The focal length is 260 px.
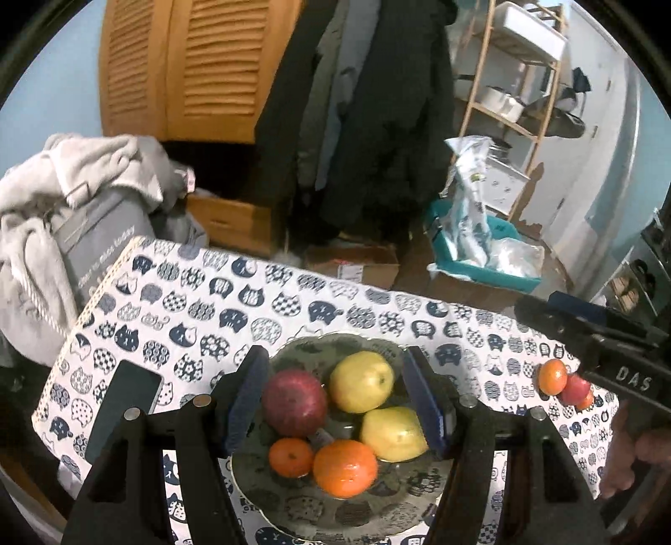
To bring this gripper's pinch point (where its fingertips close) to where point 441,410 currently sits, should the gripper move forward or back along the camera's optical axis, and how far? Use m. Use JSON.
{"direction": "back", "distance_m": 0.065}

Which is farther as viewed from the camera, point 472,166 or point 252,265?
point 472,166

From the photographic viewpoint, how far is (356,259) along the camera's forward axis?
0.803m

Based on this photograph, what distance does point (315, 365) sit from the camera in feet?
1.049

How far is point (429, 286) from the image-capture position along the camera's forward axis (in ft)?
1.972

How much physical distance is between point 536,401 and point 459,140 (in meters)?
0.548

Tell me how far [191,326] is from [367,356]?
0.237m

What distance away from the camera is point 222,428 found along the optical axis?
6.2cm

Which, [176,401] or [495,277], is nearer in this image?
[176,401]

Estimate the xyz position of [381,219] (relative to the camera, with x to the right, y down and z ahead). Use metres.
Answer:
(0.132, -0.179, 0.697)

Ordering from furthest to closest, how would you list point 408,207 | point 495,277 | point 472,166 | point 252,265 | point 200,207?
1. point 200,207
2. point 408,207
3. point 495,277
4. point 472,166
5. point 252,265

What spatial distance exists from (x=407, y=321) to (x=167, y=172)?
2.298 feet

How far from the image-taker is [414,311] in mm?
383

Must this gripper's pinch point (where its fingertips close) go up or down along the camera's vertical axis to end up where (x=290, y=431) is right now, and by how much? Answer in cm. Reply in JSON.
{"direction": "down", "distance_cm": 11.0}

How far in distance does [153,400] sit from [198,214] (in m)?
0.727

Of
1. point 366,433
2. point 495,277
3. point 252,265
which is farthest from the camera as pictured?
point 495,277

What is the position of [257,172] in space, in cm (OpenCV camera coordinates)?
(-18.8, -27.1, 57.2)

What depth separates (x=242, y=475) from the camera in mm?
191

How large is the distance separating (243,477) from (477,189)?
0.676m

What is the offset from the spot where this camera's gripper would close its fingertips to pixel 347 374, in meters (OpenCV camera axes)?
(0.014, 0.058, 0.119)

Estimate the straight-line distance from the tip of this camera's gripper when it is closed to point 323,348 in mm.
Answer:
212

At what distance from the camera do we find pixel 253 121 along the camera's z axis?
0.552m

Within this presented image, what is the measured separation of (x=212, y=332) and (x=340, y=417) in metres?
0.198

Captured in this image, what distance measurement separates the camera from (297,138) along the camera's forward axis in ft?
1.666

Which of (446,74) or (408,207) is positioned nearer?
(446,74)

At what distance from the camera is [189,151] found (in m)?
0.723

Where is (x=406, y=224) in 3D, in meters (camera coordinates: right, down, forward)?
(0.223, -0.178, 0.757)
